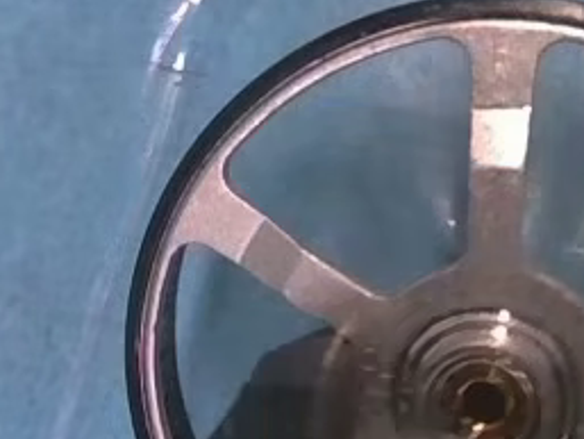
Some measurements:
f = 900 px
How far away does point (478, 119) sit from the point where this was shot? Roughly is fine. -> about 101 mm
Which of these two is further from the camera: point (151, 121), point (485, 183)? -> point (151, 121)
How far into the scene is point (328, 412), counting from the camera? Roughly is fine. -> about 81 mm
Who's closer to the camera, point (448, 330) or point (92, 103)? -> point (448, 330)
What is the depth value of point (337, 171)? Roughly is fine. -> about 126 mm
